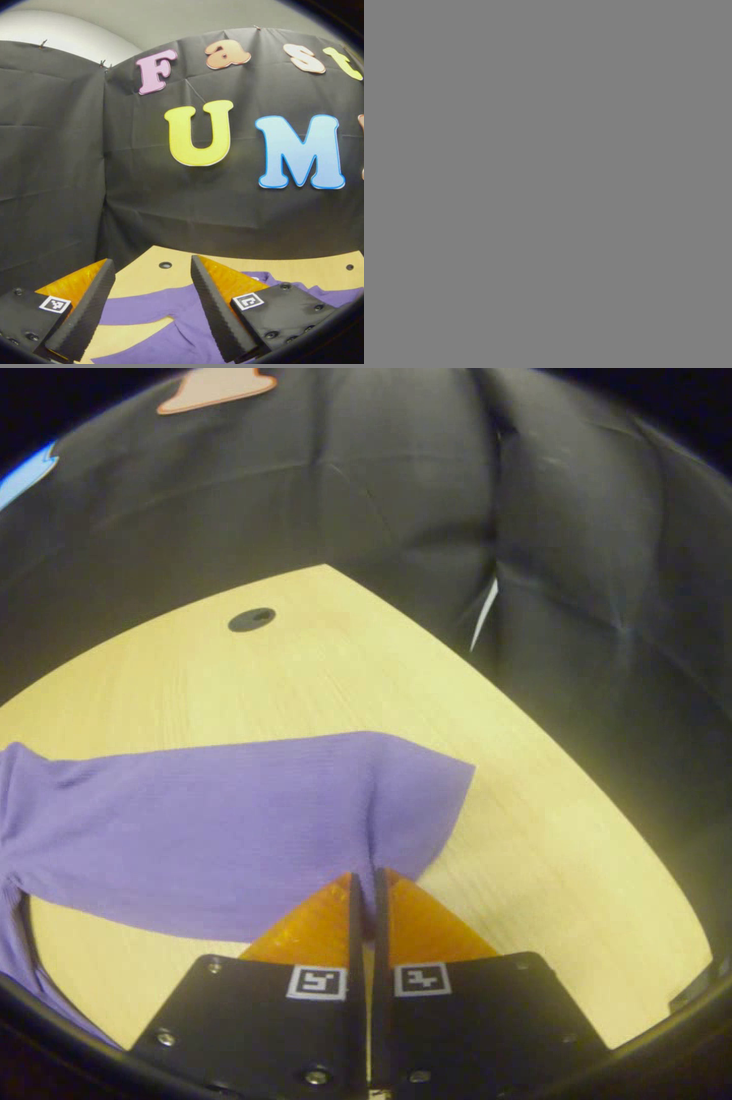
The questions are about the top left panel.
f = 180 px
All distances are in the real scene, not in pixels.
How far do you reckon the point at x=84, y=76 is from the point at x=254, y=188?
1.473 m

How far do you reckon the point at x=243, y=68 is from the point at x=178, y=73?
0.393 m

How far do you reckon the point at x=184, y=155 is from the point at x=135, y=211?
0.475 m

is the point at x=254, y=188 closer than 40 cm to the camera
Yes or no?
No

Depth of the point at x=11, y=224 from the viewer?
0.517 m

